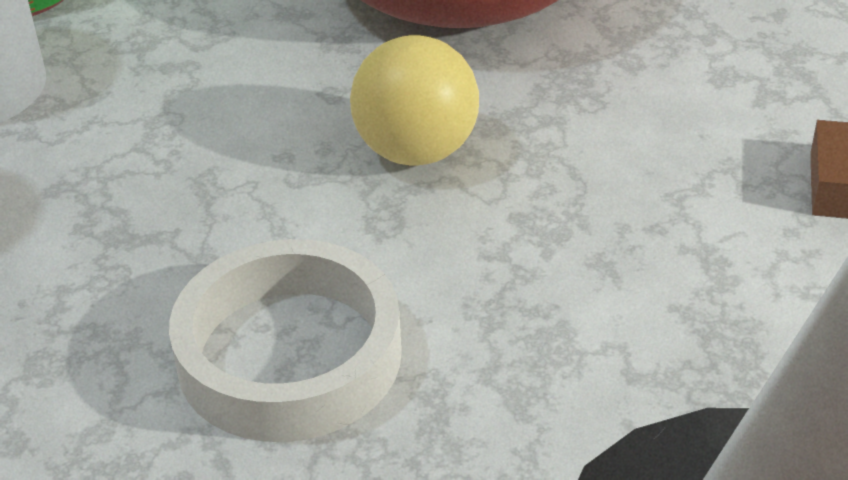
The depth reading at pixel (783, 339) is 60 cm.
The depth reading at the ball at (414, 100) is 66 cm.
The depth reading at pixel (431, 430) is 57 cm.
